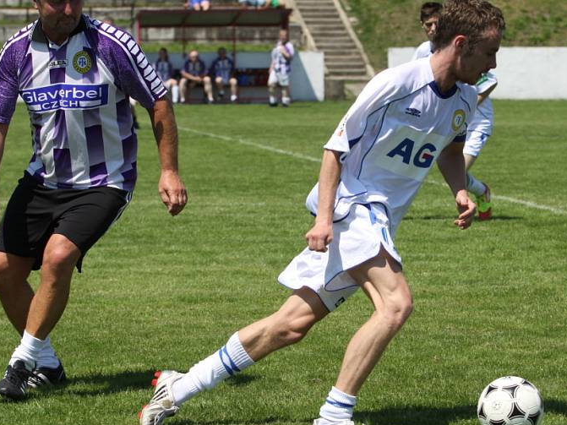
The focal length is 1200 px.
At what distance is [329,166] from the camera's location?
16.2 ft

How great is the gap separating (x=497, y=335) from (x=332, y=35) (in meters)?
34.6

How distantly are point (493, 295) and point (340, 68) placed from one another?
102 feet

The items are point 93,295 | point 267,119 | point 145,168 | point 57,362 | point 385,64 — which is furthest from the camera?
point 385,64

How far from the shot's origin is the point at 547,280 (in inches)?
348

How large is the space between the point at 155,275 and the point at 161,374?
3.99 metres

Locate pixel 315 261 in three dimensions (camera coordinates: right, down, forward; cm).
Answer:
(14, 21, 508)

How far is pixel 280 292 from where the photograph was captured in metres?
8.52

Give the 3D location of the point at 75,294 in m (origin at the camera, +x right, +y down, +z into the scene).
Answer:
(-1.48, 0.58, 8.57)

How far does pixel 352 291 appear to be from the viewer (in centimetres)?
509

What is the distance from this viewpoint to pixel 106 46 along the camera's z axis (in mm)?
5728

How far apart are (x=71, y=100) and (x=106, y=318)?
2364 millimetres

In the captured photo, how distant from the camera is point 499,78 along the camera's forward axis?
3568 centimetres

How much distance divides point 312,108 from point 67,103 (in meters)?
27.1

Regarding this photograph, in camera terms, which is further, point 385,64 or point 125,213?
point 385,64

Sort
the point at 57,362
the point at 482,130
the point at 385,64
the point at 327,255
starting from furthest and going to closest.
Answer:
the point at 385,64 → the point at 482,130 → the point at 57,362 → the point at 327,255

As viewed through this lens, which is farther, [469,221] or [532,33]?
[532,33]

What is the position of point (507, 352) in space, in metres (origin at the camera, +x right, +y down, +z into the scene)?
(1.24, 0.77, 6.63)

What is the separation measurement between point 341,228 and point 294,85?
31.5 meters

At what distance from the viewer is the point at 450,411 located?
18.2ft

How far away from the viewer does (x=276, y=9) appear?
119 ft

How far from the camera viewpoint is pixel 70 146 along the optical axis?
5.81m

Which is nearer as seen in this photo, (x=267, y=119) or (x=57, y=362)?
(x=57, y=362)
